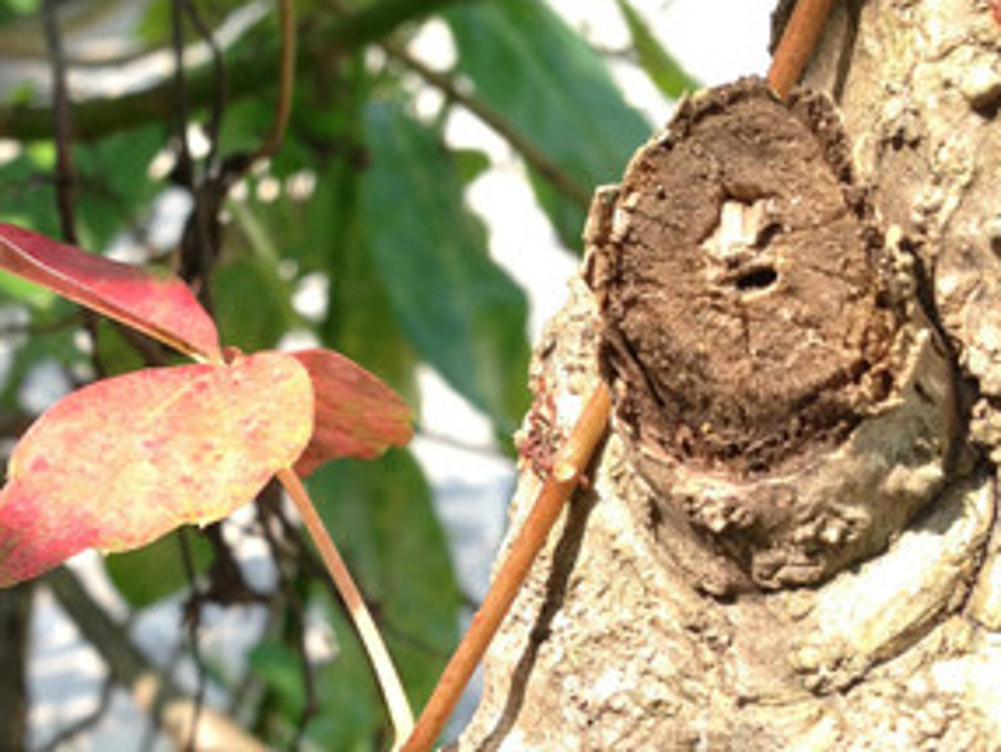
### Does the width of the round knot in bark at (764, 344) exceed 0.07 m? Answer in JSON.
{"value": false}

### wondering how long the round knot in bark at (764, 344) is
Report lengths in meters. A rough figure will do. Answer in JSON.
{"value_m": 0.06}

